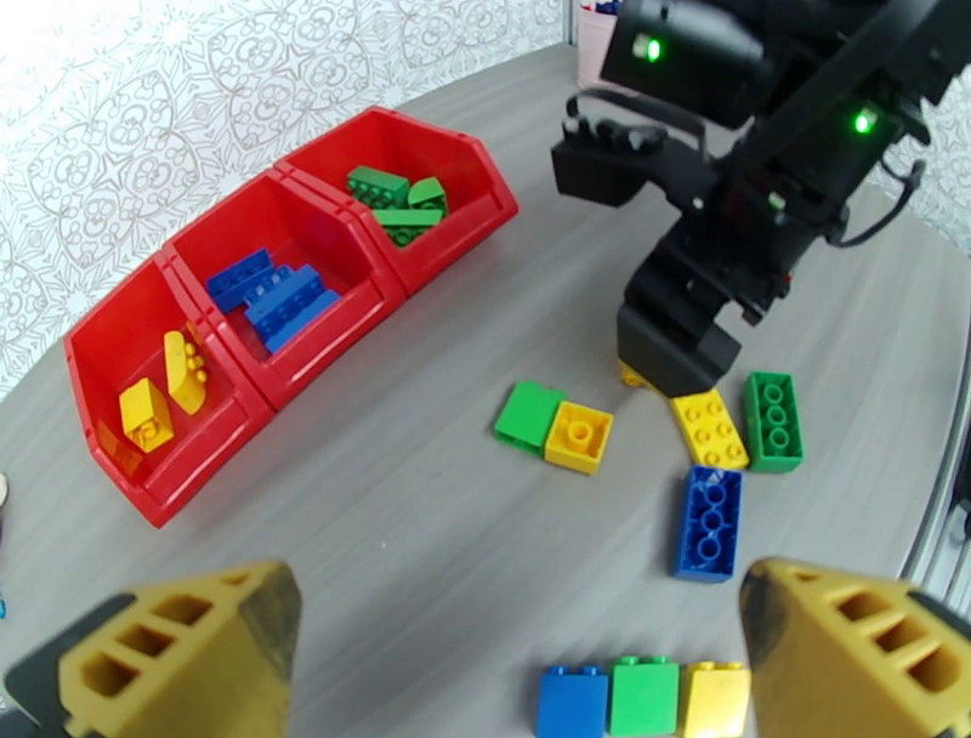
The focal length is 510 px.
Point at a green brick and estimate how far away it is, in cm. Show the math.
Pixel: (523, 424)
Edge pixels: (516, 446), (541, 385)
Size in the image = √((541 − 516)² + (446 − 385)²) = 66 px
True size ≈ 4.1 cm
Distance = focal length × true size / size in the image = 510 × 4.1 / 66 = 31.7 cm
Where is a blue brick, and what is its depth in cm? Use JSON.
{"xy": [227, 288], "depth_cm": 37.1}
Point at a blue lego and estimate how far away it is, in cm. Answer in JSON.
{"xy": [713, 495], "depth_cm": 26.8}
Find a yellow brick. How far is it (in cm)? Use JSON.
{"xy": [705, 424], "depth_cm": 30.0}
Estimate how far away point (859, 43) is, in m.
0.107
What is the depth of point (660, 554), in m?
0.264
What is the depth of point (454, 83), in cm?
62.1
